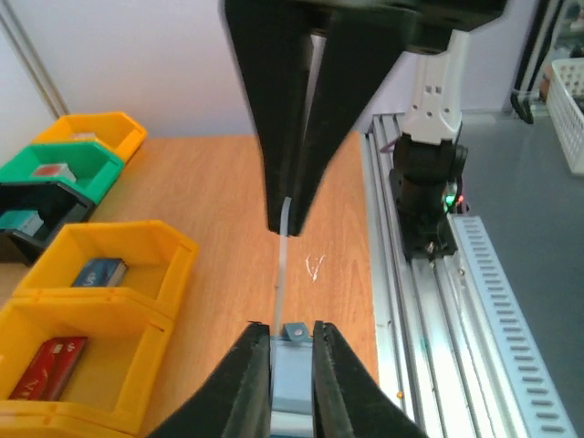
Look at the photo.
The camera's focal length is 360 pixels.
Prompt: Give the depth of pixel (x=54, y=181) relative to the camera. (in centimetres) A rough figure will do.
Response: About 57 cm.

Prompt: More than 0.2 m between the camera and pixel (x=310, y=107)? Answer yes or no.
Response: No.

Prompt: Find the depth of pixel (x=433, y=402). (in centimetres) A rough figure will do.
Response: About 35 cm.

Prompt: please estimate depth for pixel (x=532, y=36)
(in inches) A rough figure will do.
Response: About 25 in.

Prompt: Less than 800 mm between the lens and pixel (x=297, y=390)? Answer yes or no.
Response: Yes.

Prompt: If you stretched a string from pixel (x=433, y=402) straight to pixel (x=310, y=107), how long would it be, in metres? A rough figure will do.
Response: About 0.36 m.

